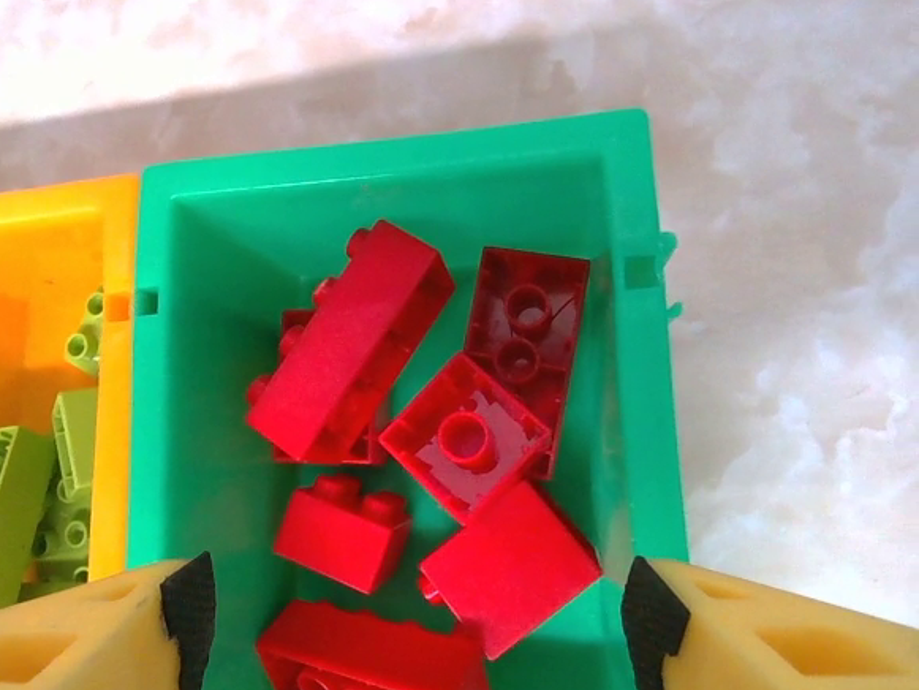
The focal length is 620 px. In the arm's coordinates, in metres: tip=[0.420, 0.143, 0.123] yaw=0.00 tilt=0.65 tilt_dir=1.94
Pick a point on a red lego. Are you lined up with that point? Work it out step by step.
Red lego: at (513, 567)
Where the gripper would land if lowered straight down: (490, 529)
Error right in the picture: about 0.006 m
Error up in the picture: about -0.010 m
Picture right, in the arm's axes = (cos(yaw), sin(yaw)) = (cos(0.00), sin(0.00)) = (1.000, 0.000)
Picture up, in the arm's axes = (-sin(yaw), cos(yaw)) = (0.000, 1.000)
Move = error right * picture right + error up * picture up = 0.006 * (1.000, 0.000) + (-0.010) * (0.000, 1.000) = (0.006, -0.010) m
Goal = tip + move = (0.420, 0.143) + (0.006, -0.010) = (0.426, 0.133) m
Distance to move = sqrt(0.006^2 + (-0.010)^2) = 0.012 m
Lined up (within 0.02 m)? 0.012 < 0.02, so yes
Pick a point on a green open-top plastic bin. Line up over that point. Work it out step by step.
Green open-top plastic bin: at (242, 231)
Where the gripper would land if lowered straight down: (490, 529)
Error right in the picture: about -0.061 m
Error up in the picture: about 0.079 m
Picture right, in the arm's axes = (cos(yaw), sin(yaw)) = (cos(0.00), sin(0.00)) = (1.000, 0.000)
Picture up, in the arm's axes = (-sin(yaw), cos(yaw)) = (0.000, 1.000)
Move = error right * picture right + error up * picture up = -0.061 * (1.000, 0.000) + 0.079 * (0.000, 1.000) = (-0.061, 0.079) m
Goal = tip + move = (0.420, 0.143) + (-0.061, 0.079) = (0.359, 0.222) m
Distance to move = sqrt((-0.061)^2 + 0.079^2) = 0.100 m
Already lined up (within 0.02 m)? 0.100 >= 0.02, so no
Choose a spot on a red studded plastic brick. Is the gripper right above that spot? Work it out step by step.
Red studded plastic brick: at (344, 670)
Where the gripper would land if lowered straight down: (490, 529)
Error right in the picture: about -0.038 m
Error up in the picture: about -0.037 m
Picture right, in the arm's axes = (cos(yaw), sin(yaw)) = (cos(0.00), sin(0.00)) = (1.000, 0.000)
Picture up, in the arm's axes = (-sin(yaw), cos(yaw)) = (0.000, 1.000)
Move = error right * picture right + error up * picture up = -0.038 * (1.000, 0.000) + (-0.037) * (0.000, 1.000) = (-0.038, -0.037) m
Goal = tip + move = (0.420, 0.143) + (-0.038, -0.037) = (0.382, 0.106) m
Distance to move = sqrt((-0.038)^2 + (-0.037)^2) = 0.053 m
Lined up (within 0.02 m)? 0.053 >= 0.02, so no
